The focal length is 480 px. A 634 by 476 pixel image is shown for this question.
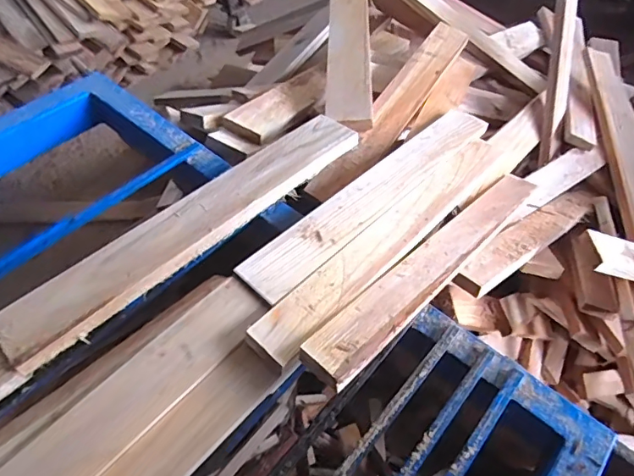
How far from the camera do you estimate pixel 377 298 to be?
0.512 metres

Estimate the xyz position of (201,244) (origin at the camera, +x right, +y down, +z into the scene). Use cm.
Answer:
(-13.4, 0.8, 56.9)

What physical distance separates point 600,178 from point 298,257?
25.94 inches

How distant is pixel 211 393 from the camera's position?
1.524 feet

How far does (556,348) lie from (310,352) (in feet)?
2.552

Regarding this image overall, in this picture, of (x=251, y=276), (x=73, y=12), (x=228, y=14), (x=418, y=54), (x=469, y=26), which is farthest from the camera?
(x=228, y=14)

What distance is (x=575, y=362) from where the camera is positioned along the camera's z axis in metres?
1.058

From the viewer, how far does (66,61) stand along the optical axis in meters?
1.457

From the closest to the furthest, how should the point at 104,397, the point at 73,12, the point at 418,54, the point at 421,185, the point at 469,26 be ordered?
the point at 104,397 < the point at 421,185 < the point at 418,54 < the point at 469,26 < the point at 73,12

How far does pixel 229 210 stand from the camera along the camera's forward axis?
0.591 metres

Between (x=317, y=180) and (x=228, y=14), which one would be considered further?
(x=228, y=14)

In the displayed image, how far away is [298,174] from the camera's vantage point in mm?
646

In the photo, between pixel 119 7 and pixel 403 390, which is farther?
pixel 119 7

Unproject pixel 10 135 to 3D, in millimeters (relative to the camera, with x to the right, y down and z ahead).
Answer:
(-434, -145, 716)

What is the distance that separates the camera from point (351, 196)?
2.030 feet

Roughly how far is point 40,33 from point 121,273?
1257 mm

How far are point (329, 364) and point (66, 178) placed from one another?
163.3cm

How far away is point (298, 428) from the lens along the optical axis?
974 millimetres

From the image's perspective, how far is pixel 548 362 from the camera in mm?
991

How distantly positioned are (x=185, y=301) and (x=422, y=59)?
59.1 cm

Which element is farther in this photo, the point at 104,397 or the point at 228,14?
the point at 228,14

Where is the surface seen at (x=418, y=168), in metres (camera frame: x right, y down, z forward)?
(0.146, -0.100, 0.674)

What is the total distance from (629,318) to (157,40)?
5.552 ft
